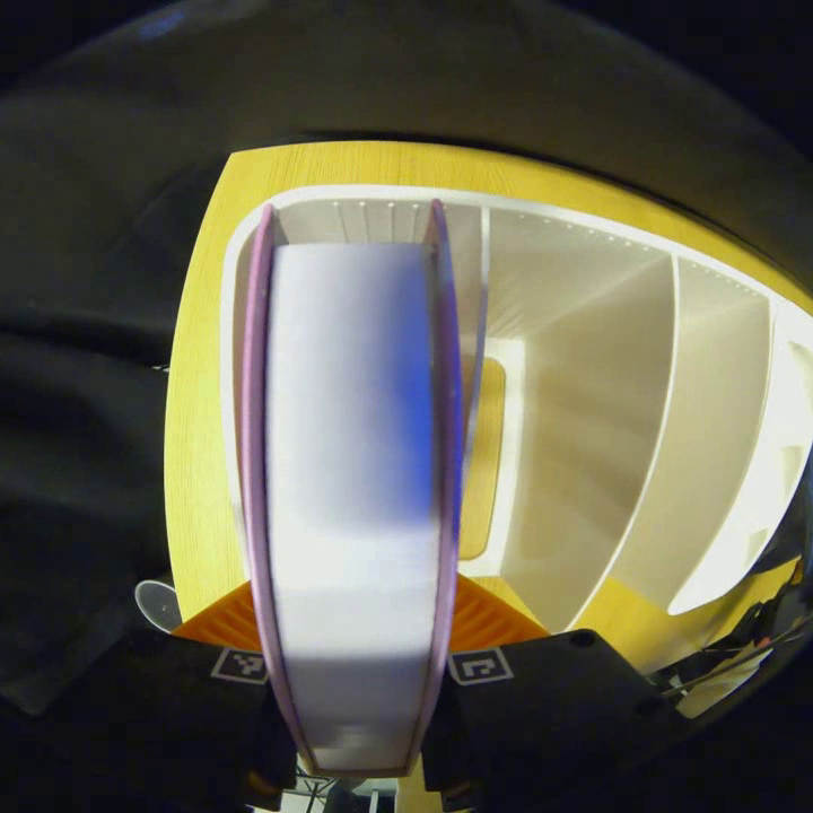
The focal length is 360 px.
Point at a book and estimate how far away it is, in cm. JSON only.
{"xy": [350, 474], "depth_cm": 6.7}
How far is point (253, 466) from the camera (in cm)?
6.4
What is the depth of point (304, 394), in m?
0.067
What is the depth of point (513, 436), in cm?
27.0
